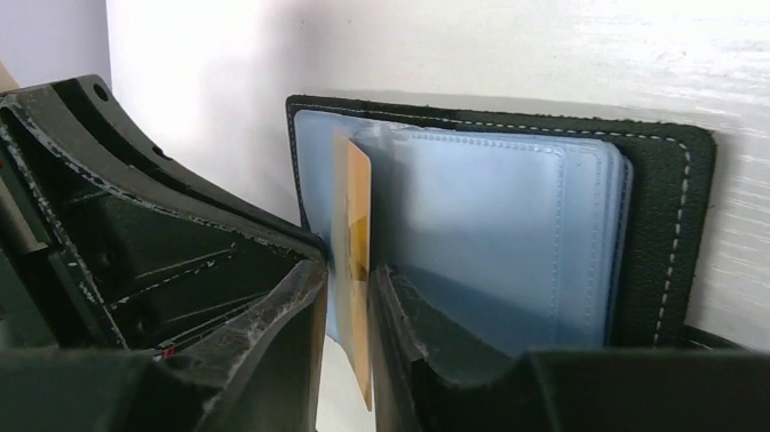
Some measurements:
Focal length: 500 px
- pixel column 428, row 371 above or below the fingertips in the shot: below
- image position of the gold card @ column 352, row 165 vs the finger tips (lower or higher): higher
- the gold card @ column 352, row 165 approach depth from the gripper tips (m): 0.040
